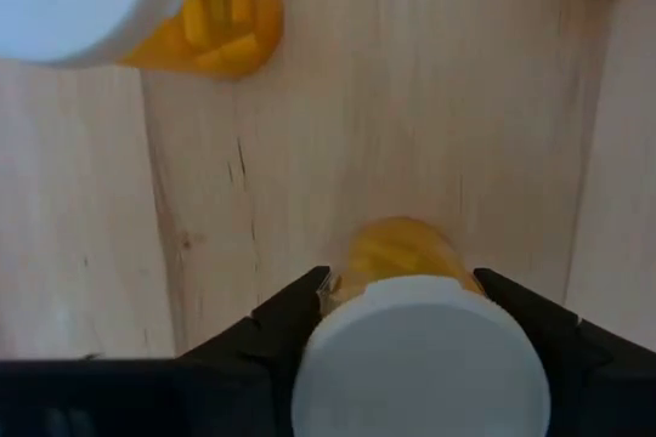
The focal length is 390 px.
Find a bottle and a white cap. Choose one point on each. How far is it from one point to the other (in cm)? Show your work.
Bottle: at (231, 46), depth ~ 11.3 cm
White cap: at (420, 364), depth ~ 7.3 cm
Gap in the image plane ~ 9.2 cm
Depth gap = 11.3 - 7.3 = 4.0 cm
Total distance = sqrt(gap in the image plane**2 + depth gap**2) = sqrt(9.2**2 + 4.0**2) = 10.0 cm
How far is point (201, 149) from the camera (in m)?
0.131
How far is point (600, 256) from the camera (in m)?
0.133
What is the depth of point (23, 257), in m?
0.146
